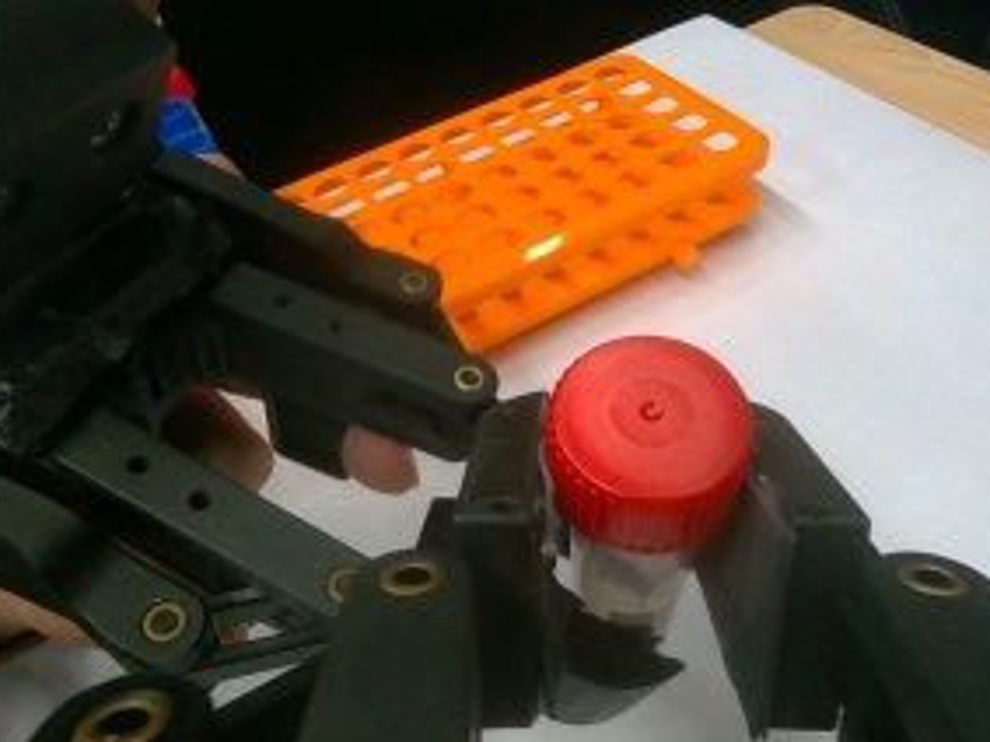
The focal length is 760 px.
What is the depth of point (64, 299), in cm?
12.3
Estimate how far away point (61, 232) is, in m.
0.12
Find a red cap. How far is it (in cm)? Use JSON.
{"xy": [648, 442], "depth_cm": 8.4}
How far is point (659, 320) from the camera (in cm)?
33.9
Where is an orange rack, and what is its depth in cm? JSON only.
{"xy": [564, 187], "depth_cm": 33.7}
